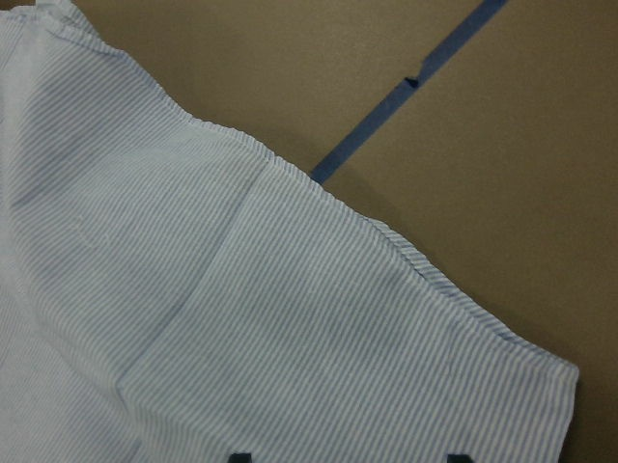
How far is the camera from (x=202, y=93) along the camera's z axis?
27.5 cm

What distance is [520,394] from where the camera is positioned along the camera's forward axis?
173mm

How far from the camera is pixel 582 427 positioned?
0.17 m

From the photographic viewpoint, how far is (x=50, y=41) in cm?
25.3

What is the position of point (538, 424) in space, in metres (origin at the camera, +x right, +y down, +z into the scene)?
(0.086, 0.074, 0.168)

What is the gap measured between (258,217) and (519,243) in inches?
4.67

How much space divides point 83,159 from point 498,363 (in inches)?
9.21

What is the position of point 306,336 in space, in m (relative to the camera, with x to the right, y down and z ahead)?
(-0.002, 0.049, 0.207)

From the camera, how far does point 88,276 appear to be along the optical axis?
0.22 meters

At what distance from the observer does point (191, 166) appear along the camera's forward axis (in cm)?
23.4

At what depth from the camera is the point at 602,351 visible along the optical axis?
17.0 cm

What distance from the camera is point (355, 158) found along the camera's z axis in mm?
227

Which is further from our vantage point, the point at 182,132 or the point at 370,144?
the point at 182,132

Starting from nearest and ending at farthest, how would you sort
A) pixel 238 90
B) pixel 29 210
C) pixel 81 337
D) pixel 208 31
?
pixel 81 337 < pixel 29 210 < pixel 238 90 < pixel 208 31

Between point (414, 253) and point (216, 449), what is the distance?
121mm

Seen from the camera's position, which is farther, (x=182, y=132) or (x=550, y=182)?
(x=182, y=132)

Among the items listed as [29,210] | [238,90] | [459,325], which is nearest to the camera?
[459,325]

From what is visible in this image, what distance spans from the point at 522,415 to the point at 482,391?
1.6 centimetres

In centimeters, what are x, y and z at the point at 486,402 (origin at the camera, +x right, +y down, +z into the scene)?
(7.0, 6.9, 17.7)

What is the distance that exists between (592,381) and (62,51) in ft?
0.99

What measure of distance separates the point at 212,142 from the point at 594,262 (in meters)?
0.19

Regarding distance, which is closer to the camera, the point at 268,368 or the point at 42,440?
the point at 268,368

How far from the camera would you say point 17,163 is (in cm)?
23.6
